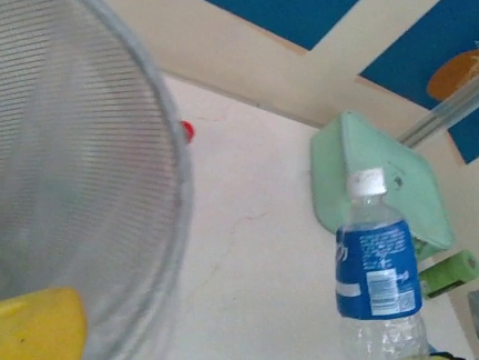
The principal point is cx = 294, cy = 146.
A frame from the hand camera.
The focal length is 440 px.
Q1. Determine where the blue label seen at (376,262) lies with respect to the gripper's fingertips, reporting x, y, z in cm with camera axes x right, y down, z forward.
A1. (5.8, 5.0, 22.5)

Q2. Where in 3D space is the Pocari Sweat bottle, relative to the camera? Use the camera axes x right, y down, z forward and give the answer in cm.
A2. (6.1, 10.8, 31.7)

